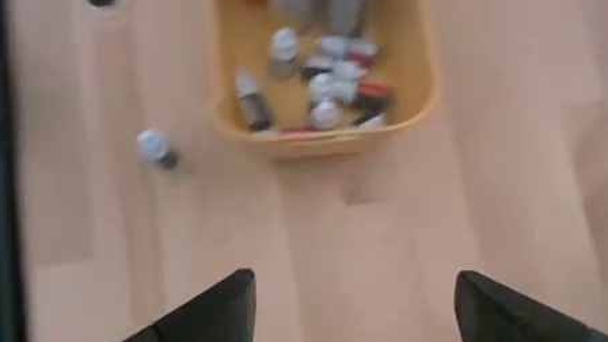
[INFO] left-right and up-down from the tool axis to the yellow tray @ [244, 23]: 7.3 centimeters left, 8.1 centimeters up
